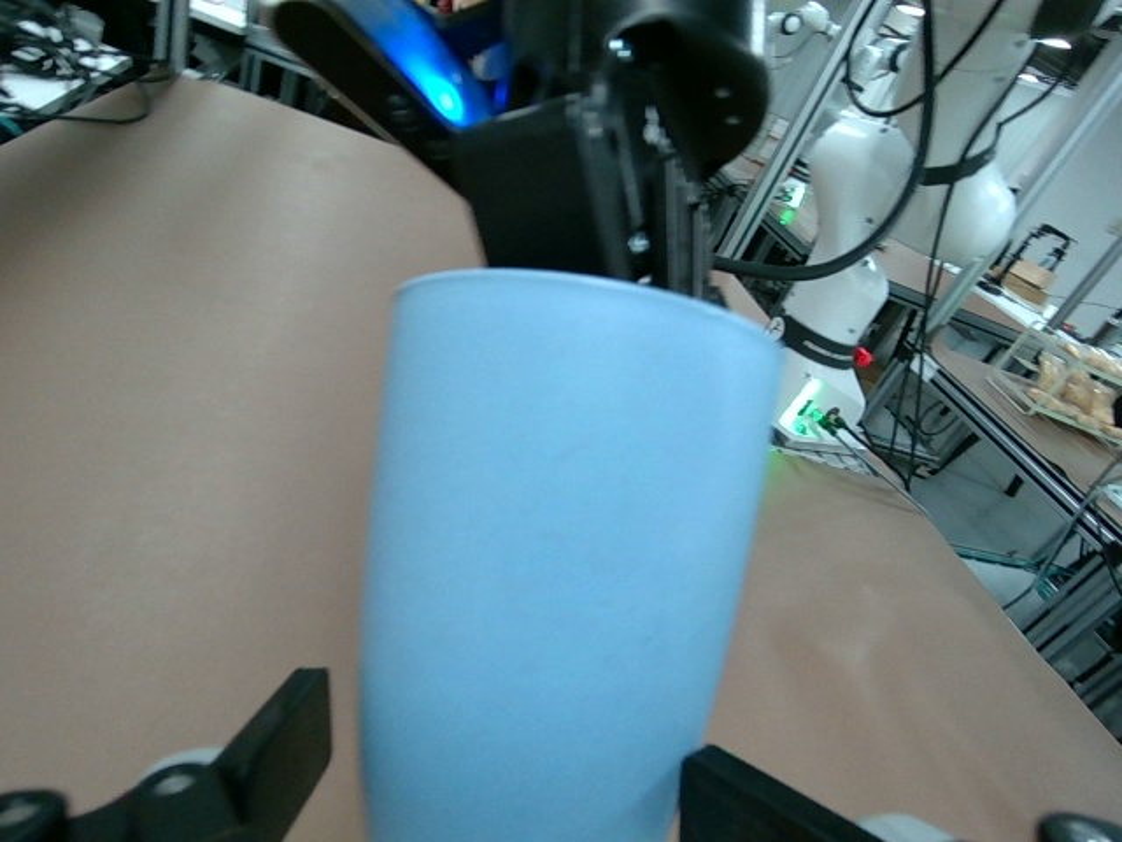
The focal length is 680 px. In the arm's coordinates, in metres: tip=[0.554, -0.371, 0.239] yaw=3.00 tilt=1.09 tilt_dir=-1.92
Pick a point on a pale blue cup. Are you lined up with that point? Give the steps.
Pale blue cup: at (561, 562)
Going straight down, the gripper lands at: (523, 685)
Error right in the picture ~ -0.011 m (measured parallel to the ground, though from here the point appears right of the landing spot)
Error up in the picture ~ -0.011 m (measured parallel to the ground, though from here the point appears above the landing spot)
Picture right, in the arm's axes = (cos(yaw), sin(yaw)) = (cos(3.00), sin(3.00)) = (-0.990, 0.141)
Picture up, in the arm's axes = (-sin(yaw), cos(yaw)) = (-0.141, -0.990)
Move = error right * picture right + error up * picture up = -0.011 * (-0.990, 0.141) + (-0.011) * (-0.141, -0.990) = (0.012, 0.009) m
Goal = tip + move = (0.554, -0.371) + (0.012, 0.009) = (0.566, -0.362) m
Length of the move = sqrt(0.012**2 + 0.009**2) = 0.015 m
Lined up (within 0.02 m)? 0.015 < 0.02, so yes
